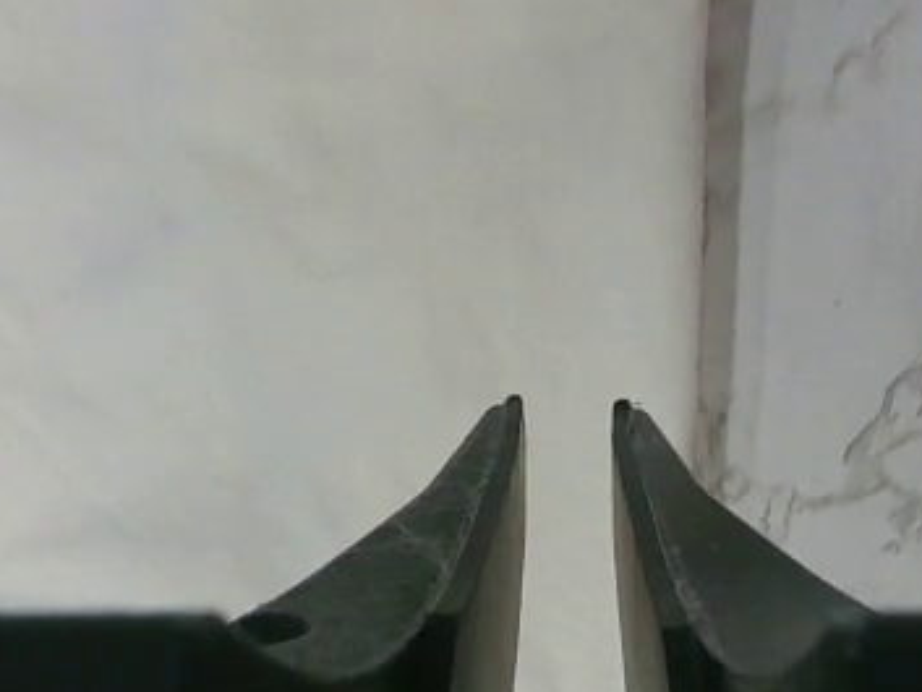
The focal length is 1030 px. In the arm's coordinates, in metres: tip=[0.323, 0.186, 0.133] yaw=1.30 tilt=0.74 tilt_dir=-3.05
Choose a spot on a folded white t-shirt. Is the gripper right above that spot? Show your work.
Folded white t-shirt: pixel (296, 236)
Spot straight below the gripper: (714, 289)
Offset right in the image ~ -0.121 m
Offset up in the image ~ 0.011 m
Image right, in the arm's axes = (cos(yaw), sin(yaw)) = (cos(1.30), sin(1.30)) = (0.267, 0.964)
Image up, in the arm's axes = (-sin(yaw), cos(yaw)) = (-0.964, 0.267)
Move = offset right * image right + offset up * image up = -0.121 * (0.267, 0.964) + 0.011 * (-0.964, 0.267) = (-0.043, -0.114) m
New position = tip + move = (0.323, 0.186) + (-0.043, -0.114) = (0.280, 0.072) m
Distance to move = sqrt((-0.043)**2 + (-0.114)**2) = 0.122 m
Lined up (within 0.02 m)? 0.122 >= 0.02, so no
